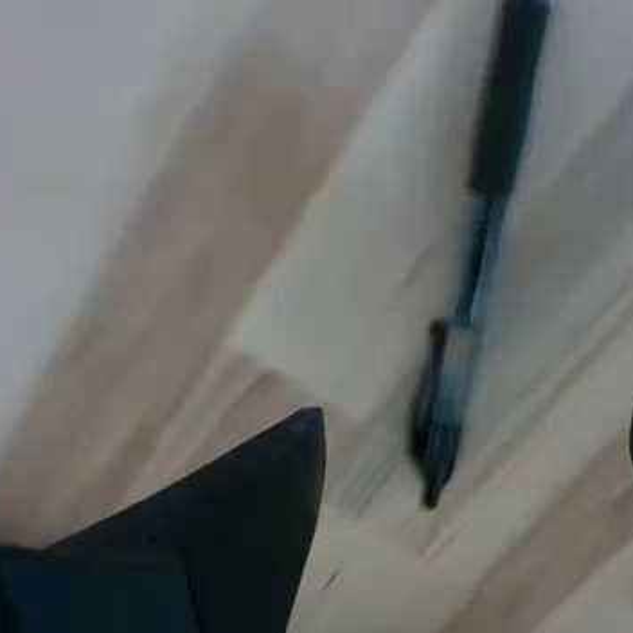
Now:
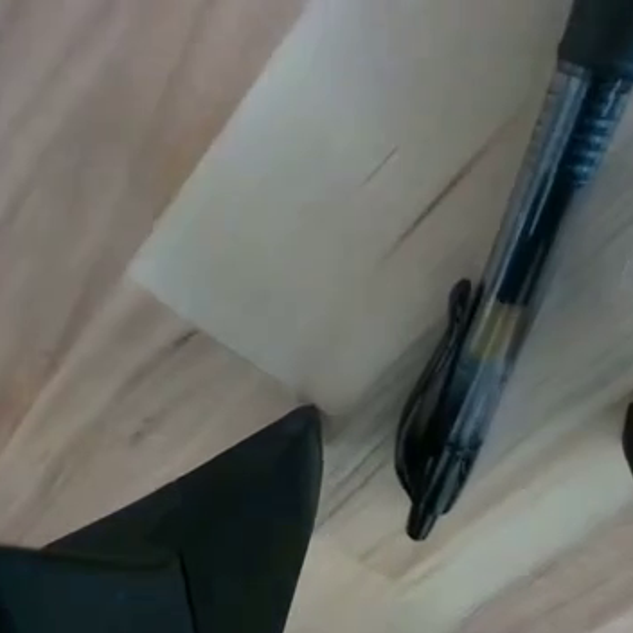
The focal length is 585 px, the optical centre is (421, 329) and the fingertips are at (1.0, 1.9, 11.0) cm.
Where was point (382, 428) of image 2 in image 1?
[396, 430]
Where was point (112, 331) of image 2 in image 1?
[216, 380]
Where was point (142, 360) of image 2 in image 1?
[235, 398]
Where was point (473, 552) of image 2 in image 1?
[474, 524]
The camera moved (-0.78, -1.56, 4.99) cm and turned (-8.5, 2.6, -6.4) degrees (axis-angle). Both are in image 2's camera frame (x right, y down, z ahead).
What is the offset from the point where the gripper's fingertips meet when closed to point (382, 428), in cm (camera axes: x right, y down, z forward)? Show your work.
Match in image 1: (396, 430)
Lens distortion: small
Corrected for the turn = (396, 430) rotated by (8.5, -2.6, 6.4) degrees = (364, 338)
Shift in y = 338 - 428 = -90 px
Pixels from centre = 338 - 329 = 9 px
Depth = (focal length * move down - pixels from centre * move ahead) / shift = (585 * (-1.56) - 9 * 4.99) / (-90) = (-912.6 - 44.91) / (-90) = -957.51 / (-90) = 10.6 cm
Right of the camera = (x - centre x) * depth / focal length = (382 - 421) * 10.6 / 585 = -0.7 cm
Down from the camera = (y - centre y) * depth / focal length = (428 - 329) * 10.6 / 585 = 1.8 cm
Offset = (right, down, depth) - fingertips = (-0.7, 1.8, 10.6) - (1.0, 1.9, 11.0) = (-1.7, -0.1, -0.4) cm
Is that point where the fingertips would close? yes
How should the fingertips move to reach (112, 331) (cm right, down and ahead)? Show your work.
Match in image 1: (216, 380)
Lens distortion: small
Corrected for the turn = (216, 380) rotated by (8.5, -2.6, 6.4) degrees = (186, 268)
Shift in x = 186 - 112 = 74 px
Pixels from centre = 186 - 421 = -235 px
Depth = (focal length * move right - pixels from centre * move ahead) / shift = (585 * (-0.78) - (-235) * 4.99) / 74 = (-456.3 - (-1172.65)) / 74 = 716.35 / 74 = 9.7 cm
Right of the camera = (x - centre x) * depth / focal length = (112 - 421) * 9.7 / 585 = -5.1 cm
Down from the camera = (y - centre y) * depth / focal length = (331 - 329) * 9.7 / 585 = 0.0 cm
Offset = (right, down, depth) - fingertips = (-5.1, 0.0, 9.7) - (1.0, 1.9, 11.0) = (-6.1, -1.9, -1.3) cm
Is that point where the fingertips would close? no
